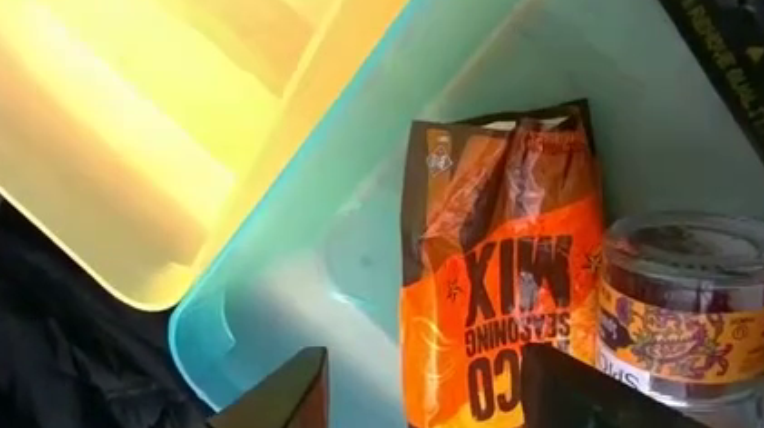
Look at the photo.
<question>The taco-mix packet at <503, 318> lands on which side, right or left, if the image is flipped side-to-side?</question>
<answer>Left.</answer>
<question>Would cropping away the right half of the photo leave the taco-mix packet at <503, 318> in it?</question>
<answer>No.</answer>
